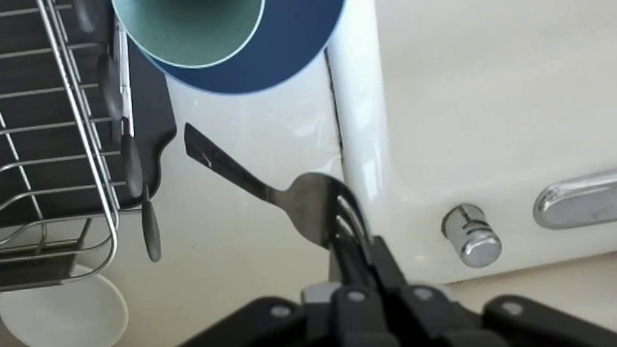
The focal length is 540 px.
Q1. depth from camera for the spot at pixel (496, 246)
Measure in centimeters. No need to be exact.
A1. 53 centimeters

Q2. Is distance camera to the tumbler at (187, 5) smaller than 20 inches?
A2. yep

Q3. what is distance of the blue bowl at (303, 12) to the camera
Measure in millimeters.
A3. 444 millimeters

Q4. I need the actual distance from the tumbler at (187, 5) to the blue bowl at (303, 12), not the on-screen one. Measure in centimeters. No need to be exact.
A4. 9 centimeters

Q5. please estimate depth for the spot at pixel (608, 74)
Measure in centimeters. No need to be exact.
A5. 69 centimeters

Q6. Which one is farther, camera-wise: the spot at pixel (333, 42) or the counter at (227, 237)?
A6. the counter at (227, 237)

